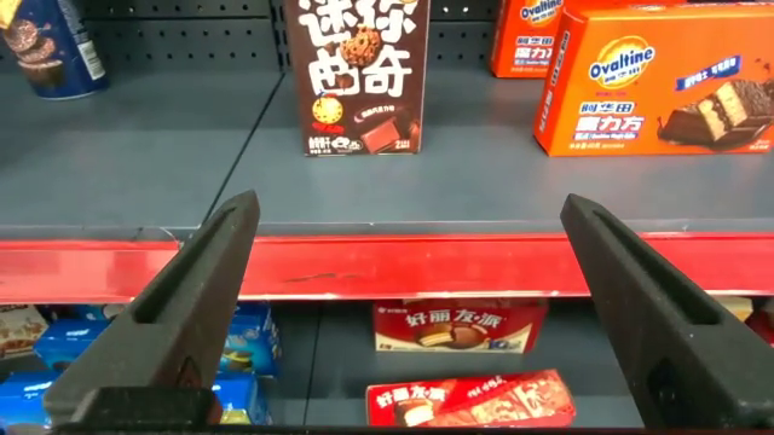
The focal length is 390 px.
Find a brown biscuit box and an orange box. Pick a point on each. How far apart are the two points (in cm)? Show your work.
Brown biscuit box: at (358, 38), depth ≈ 27.4 cm
Orange box: at (659, 90), depth ≈ 28.3 cm
Offset in the image plane ≈ 22.1 cm
Depth offset = 28.3 - 27.4 = 0.9 cm
Total distance = √(offset in the image plane² + depth offset²) = √(22.1² + 0.9²) = 22.1 cm
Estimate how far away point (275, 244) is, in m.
0.245
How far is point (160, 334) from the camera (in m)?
0.072
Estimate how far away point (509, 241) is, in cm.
24.6
